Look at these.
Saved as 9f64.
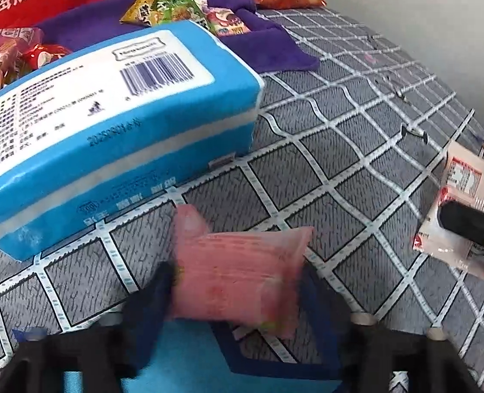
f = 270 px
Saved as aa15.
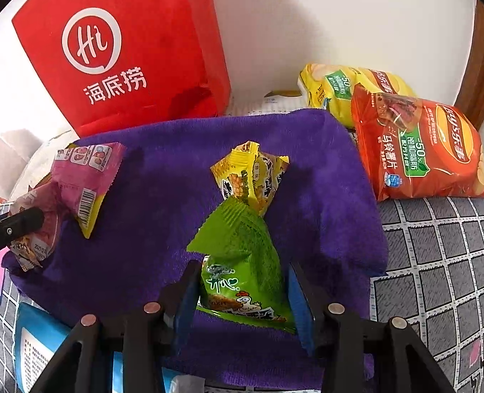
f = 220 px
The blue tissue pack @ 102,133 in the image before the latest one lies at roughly 3.6 inches from the camera.
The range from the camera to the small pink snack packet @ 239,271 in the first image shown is 4.0 inches.
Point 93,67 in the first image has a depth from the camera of 4.2 inches.
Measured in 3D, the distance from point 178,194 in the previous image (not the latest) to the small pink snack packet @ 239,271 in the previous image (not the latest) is 2.3 inches.
